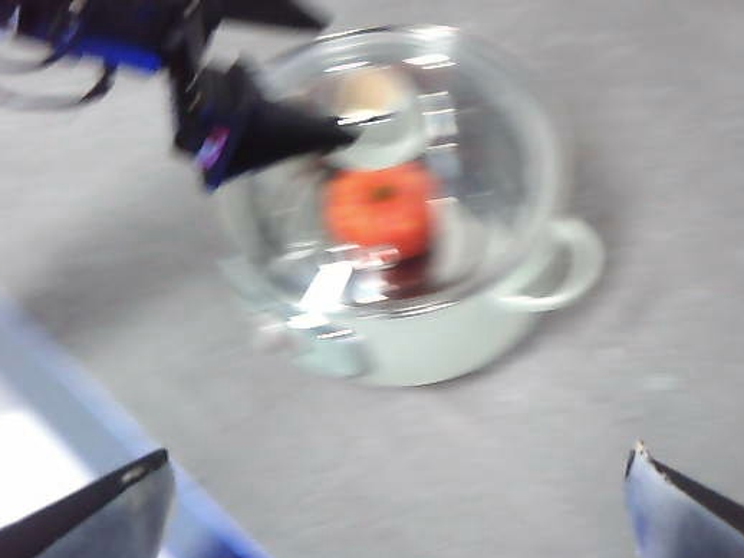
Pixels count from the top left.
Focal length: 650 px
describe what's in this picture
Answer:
A blurry wrist-camera view of a pale pot with a clear lid on a grey surface, with an orange-red pumpkin-like item visible through the lid and a dark robot gripper reaching in from the upper left.
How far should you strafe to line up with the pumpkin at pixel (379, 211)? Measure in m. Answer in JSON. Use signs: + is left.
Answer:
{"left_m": 0.015}
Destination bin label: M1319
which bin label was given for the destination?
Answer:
The destination bin label is M1319.
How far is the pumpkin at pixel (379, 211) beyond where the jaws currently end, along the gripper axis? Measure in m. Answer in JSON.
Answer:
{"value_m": 0.345}
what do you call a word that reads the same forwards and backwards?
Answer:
a palindrome
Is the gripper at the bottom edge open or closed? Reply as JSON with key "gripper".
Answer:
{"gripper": "open"}
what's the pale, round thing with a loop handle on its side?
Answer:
a pot with a clear lid
